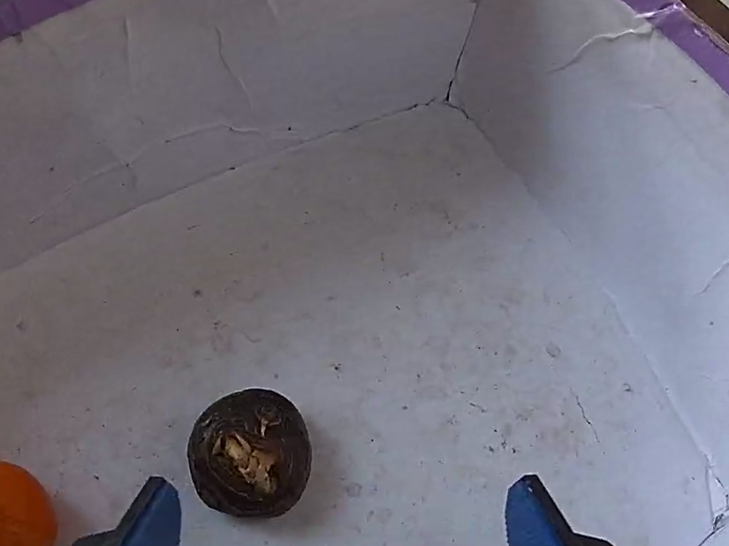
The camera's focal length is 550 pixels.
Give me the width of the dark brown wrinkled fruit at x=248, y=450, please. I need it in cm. 4
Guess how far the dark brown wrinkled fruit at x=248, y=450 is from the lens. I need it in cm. 16
